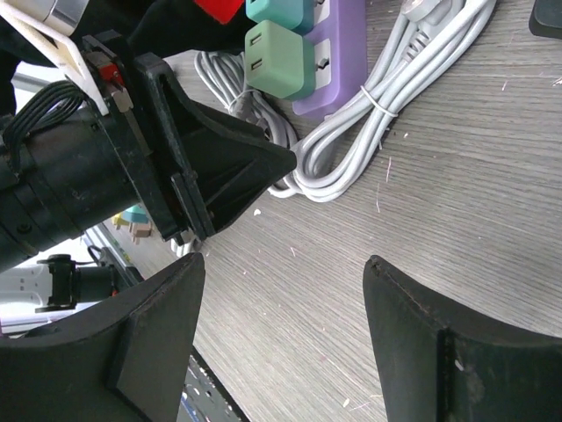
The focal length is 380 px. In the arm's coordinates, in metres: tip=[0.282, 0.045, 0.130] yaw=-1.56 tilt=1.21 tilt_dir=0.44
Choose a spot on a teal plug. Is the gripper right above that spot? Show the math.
Teal plug: pixel (291, 17)
Spot straight below the gripper: (431, 264)
Gap right in the picture ≈ -0.062 m
Gap up in the picture ≈ 0.170 m
Picture right, in the arm's axes = (cos(yaw), sin(yaw)) = (cos(-1.56), sin(-1.56)) = (0.011, -1.000)
Picture up, in the arm's axes = (-sin(yaw), cos(yaw)) = (1.000, 0.011)
Move = gap right · picture right + gap up · picture up = -0.062 · (0.011, -1.000) + 0.170 · (1.000, 0.011) = (0.169, 0.064) m
New position = tip + move = (0.282, 0.045) + (0.169, 0.064) = (0.451, 0.109) m
Length of the move = √(0.169² + 0.064²) = 0.181 m
Lined up (within 0.02 m)? 0.181 ≥ 0.02, so no
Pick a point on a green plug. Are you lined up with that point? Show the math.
Green plug: pixel (278, 53)
Spot straight below the gripper: (431, 264)
Gap right in the picture ≈ -0.062 m
Gap up in the picture ≈ 0.137 m
Picture right, in the arm's axes = (cos(yaw), sin(yaw)) = (cos(-1.56), sin(-1.56)) = (0.011, -1.000)
Picture up, in the arm's axes = (-sin(yaw), cos(yaw)) = (1.000, 0.011)
Move = gap right · picture right + gap up · picture up = -0.062 · (0.011, -1.000) + 0.137 · (1.000, 0.011) = (0.136, 0.064) m
New position = tip + move = (0.282, 0.045) + (0.136, 0.064) = (0.418, 0.109) m
Length of the move = √(0.136² + 0.064²) = 0.150 m
Lined up (within 0.02 m)? 0.150 ≥ 0.02, so no
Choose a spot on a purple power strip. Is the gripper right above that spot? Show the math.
Purple power strip: pixel (341, 28)
Spot straight below the gripper: (431, 264)
Gap right in the picture ≈ -0.040 m
Gap up in the picture ≈ 0.161 m
Picture right, in the arm's axes = (cos(yaw), sin(yaw)) = (cos(-1.56), sin(-1.56)) = (0.011, -1.000)
Picture up, in the arm's axes = (-sin(yaw), cos(yaw)) = (1.000, 0.011)
Move = gap right · picture right + gap up · picture up = -0.040 · (0.011, -1.000) + 0.161 · (1.000, 0.011) = (0.161, 0.042) m
New position = tip + move = (0.282, 0.045) + (0.161, 0.042) = (0.443, 0.087) m
Length of the move = √(0.161² + 0.042²) = 0.166 m
Lined up (within 0.02 m)? 0.166 ≥ 0.02, so no
